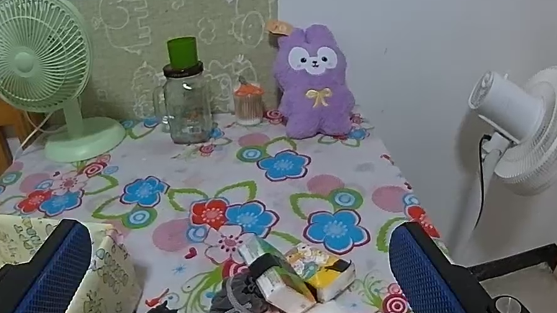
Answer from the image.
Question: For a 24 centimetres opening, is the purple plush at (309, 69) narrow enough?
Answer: Yes.

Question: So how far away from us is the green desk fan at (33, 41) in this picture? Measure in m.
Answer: Around 0.539 metres.

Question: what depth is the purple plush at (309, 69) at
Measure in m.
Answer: Around 0.680 metres.

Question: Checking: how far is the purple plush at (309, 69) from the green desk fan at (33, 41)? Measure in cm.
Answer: Around 47.8 centimetres.

